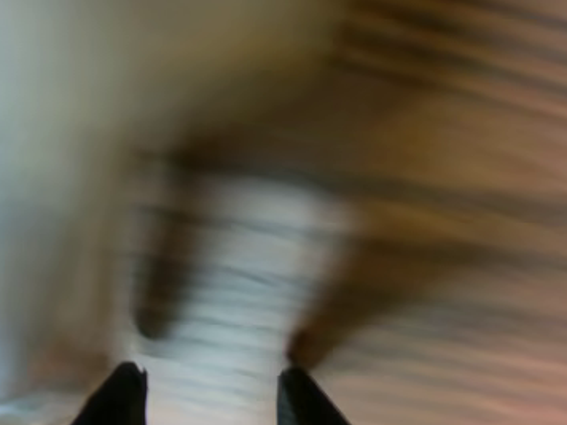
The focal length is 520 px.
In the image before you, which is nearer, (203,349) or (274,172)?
(274,172)

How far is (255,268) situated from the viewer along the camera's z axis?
0.266 feet

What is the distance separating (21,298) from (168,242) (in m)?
0.036

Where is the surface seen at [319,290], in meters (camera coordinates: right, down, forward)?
(0.005, 0.012, 0.083)

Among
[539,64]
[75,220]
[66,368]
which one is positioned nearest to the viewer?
[539,64]

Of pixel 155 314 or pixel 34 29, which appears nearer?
pixel 34 29

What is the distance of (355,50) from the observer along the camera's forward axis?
0.056m

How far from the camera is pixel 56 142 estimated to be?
2.65 inches

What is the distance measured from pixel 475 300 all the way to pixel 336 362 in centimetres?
2.8

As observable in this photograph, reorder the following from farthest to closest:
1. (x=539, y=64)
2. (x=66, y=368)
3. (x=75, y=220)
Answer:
1. (x=66, y=368)
2. (x=75, y=220)
3. (x=539, y=64)

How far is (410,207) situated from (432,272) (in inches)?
0.52

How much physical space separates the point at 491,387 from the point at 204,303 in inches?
2.08

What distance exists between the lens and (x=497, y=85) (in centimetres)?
5.8

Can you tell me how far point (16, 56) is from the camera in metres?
0.059

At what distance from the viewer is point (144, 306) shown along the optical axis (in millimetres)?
90

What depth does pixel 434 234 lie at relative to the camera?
0.240ft

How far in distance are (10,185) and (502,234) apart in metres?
0.070

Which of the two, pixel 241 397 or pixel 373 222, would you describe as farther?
pixel 241 397

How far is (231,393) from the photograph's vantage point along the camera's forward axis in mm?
107

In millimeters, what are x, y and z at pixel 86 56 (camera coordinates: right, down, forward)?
(-23, -18, 58)

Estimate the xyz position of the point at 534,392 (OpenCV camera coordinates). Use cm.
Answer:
(4.3, 3.1, 9.5)

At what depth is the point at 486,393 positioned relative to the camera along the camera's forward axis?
0.097 meters

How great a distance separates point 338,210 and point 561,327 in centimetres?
4.0
